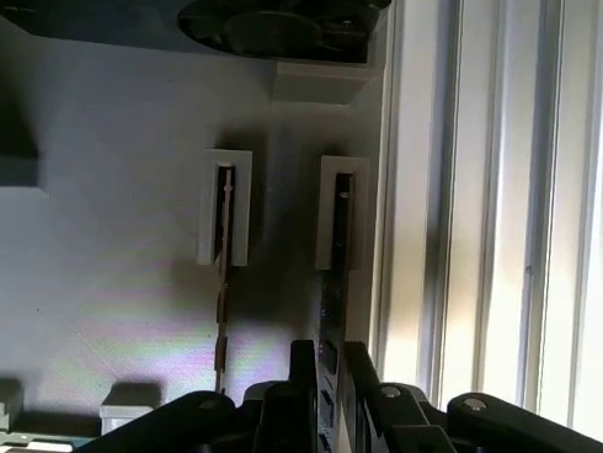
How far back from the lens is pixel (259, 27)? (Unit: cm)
11.9 centimetres
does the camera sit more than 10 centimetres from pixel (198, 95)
yes
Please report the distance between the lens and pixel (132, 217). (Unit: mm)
165 millimetres
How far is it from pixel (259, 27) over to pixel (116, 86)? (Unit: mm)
67 millimetres
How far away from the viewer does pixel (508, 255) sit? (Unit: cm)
18.5 centimetres
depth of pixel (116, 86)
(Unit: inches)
6.3 inches
